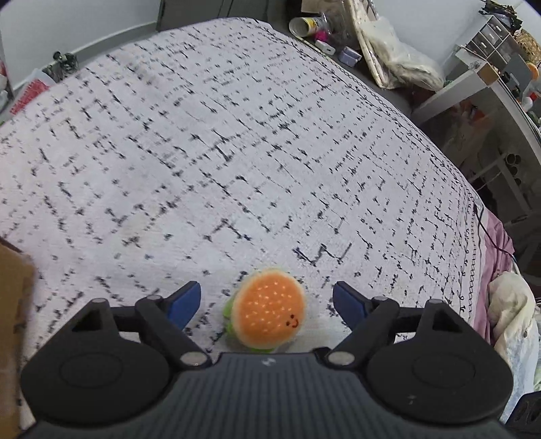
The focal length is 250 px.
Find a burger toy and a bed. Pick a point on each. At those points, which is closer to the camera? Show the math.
Burger toy: at (269, 312), depth ≈ 15.4 cm
Bed: at (237, 152), depth ≈ 23.6 cm
Depths: 15.4 < 23.6
Answer: burger toy
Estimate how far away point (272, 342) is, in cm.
14.8
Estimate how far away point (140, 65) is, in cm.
25.1
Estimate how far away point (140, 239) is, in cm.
17.6
